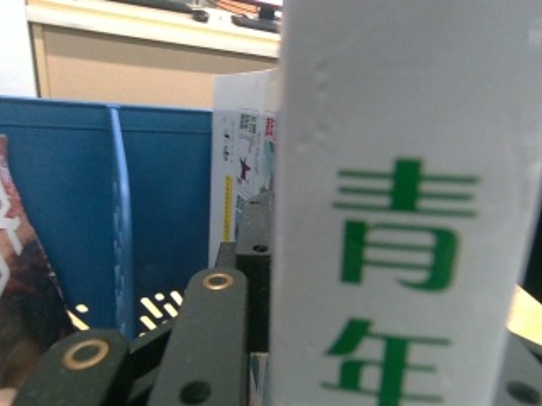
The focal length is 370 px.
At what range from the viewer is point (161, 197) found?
0.700 feet

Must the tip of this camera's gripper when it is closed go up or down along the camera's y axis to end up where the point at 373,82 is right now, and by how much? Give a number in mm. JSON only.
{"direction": "up", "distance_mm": 20}

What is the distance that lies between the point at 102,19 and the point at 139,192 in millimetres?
1163

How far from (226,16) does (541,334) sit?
149.2 cm

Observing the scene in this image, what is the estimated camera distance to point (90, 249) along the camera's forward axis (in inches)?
8.35

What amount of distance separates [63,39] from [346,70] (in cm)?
136.6

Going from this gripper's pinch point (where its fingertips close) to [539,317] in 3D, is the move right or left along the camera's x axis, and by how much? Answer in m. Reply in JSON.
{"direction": "right", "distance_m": 0.398}

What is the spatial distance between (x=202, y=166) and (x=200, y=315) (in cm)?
15.0

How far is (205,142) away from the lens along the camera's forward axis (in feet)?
0.679

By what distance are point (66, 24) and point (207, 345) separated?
1.333m

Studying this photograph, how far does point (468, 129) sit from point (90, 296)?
0.245m

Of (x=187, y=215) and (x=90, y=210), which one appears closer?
(x=90, y=210)

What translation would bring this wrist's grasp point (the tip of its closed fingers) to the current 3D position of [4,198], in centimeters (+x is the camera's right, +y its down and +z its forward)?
(-12.9, -0.8, 4.9)

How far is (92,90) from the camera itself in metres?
1.247

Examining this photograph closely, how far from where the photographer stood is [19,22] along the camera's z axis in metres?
1.049

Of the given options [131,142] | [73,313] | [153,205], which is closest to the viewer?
[131,142]

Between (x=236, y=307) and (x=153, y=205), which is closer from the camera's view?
(x=236, y=307)

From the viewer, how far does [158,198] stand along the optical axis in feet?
0.700

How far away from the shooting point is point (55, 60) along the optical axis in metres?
1.156

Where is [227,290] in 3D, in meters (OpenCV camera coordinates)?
(-0.009, 0.019, 0.080)

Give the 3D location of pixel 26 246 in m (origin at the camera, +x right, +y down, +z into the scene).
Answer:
(-0.120, 0.021, 0.177)

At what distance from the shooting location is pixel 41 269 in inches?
7.52

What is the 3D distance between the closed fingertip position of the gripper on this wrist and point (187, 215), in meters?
0.130

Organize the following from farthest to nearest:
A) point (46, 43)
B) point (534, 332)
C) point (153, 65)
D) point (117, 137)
point (153, 65) → point (46, 43) → point (534, 332) → point (117, 137)

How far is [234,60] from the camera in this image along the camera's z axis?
1.361 metres

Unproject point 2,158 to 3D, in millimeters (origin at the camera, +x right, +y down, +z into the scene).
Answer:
(-120, -20, 162)

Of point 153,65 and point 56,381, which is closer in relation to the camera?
point 56,381
